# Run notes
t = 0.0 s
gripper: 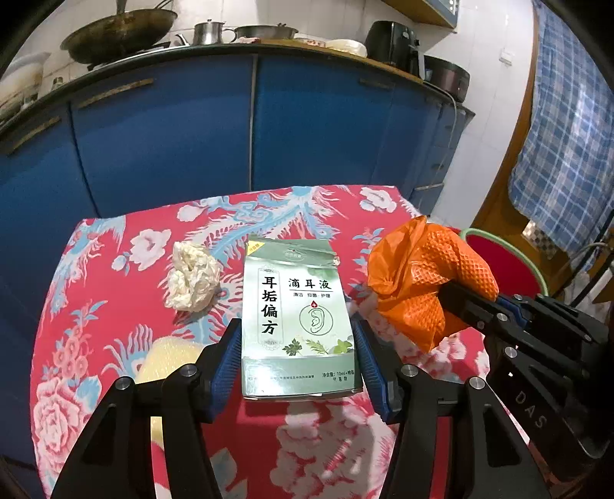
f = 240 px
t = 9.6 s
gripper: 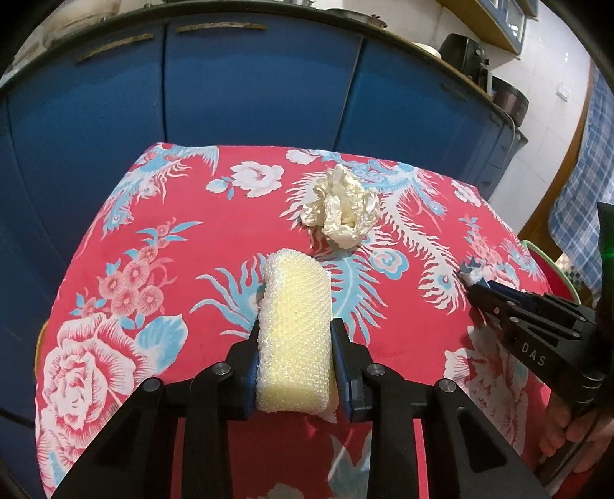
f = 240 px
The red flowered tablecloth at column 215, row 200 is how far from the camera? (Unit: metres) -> 0.20
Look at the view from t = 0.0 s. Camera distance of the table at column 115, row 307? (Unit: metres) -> 0.19
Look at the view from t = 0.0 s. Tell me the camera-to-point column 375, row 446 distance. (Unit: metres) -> 0.13
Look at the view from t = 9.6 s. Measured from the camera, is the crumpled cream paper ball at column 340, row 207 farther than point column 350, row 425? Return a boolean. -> True
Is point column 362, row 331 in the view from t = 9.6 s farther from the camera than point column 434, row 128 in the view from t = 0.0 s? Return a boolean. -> False
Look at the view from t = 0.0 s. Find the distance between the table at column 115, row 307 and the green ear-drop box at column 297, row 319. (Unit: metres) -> 0.20
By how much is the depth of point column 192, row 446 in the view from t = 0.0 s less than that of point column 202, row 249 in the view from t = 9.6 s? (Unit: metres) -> 0.12
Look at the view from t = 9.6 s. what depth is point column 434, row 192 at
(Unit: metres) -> 0.29
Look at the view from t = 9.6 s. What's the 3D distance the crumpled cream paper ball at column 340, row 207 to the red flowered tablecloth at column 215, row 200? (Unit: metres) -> 0.12
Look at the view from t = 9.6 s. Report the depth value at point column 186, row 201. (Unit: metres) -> 0.20
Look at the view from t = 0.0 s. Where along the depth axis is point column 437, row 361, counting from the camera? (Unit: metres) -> 0.18
